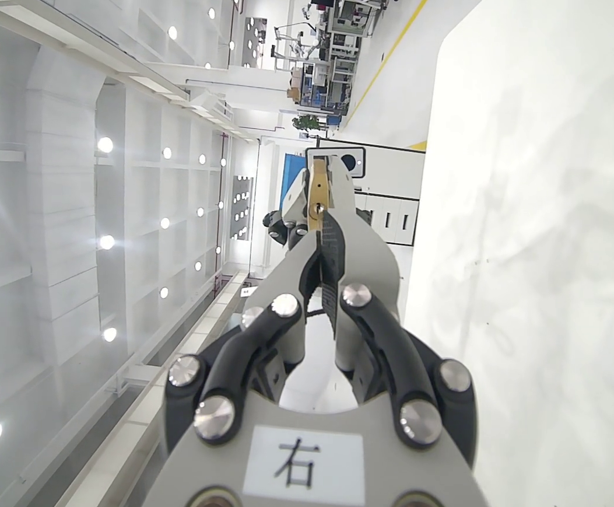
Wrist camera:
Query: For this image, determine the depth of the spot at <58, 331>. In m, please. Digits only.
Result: 3.309
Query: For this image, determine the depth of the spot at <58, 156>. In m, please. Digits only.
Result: 2.996
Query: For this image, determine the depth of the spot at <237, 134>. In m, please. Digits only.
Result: 6.324
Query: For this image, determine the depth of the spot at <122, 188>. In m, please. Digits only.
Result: 4.010
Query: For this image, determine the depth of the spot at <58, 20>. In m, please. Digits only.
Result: 2.245
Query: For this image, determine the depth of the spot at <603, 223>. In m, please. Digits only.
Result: 0.190
